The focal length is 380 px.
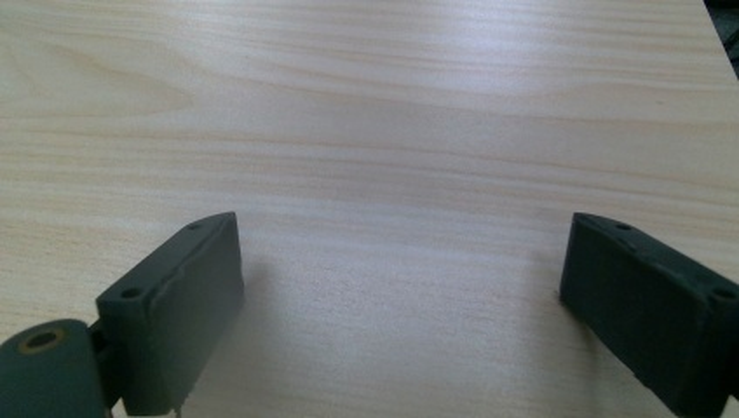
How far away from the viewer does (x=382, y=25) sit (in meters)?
0.156

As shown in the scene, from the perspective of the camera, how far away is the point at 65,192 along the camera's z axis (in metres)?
0.120

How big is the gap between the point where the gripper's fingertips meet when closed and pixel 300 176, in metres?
0.038

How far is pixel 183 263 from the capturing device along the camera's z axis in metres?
0.068

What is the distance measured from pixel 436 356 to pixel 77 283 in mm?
103

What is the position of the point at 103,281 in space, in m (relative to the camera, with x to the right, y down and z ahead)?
(-0.076, 0.020, 0.108)

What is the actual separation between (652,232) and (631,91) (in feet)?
0.194

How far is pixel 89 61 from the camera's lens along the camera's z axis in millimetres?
145

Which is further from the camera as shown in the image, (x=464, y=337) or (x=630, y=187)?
(x=630, y=187)

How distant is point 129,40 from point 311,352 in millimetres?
142

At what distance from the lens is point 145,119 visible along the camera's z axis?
0.133 meters

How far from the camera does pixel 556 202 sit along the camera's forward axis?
0.400 ft

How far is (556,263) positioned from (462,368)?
0.141 feet

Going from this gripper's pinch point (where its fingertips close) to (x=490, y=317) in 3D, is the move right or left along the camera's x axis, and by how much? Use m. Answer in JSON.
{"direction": "right", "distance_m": 0.025}

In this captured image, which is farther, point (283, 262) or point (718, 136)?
point (718, 136)

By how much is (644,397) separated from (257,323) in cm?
10.4

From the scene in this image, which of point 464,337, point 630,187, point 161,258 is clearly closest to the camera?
point 161,258

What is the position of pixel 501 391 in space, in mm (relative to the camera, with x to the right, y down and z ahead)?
(35, 47, 98)

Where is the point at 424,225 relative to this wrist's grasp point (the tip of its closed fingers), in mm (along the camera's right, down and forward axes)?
(9, -3, 5)

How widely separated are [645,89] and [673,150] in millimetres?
28

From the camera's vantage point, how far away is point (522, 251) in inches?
4.51

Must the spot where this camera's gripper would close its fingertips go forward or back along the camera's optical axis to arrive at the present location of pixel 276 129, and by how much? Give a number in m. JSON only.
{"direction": "forward", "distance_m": 0.020}

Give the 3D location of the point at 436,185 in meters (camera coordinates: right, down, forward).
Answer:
(0.022, -0.008, 0.124)

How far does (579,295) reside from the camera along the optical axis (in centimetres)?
8.7

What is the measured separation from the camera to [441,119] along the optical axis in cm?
13.6

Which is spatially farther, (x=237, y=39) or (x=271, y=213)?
(x=237, y=39)

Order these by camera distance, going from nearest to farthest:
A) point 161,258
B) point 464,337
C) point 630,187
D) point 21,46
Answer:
1. point 161,258
2. point 464,337
3. point 630,187
4. point 21,46
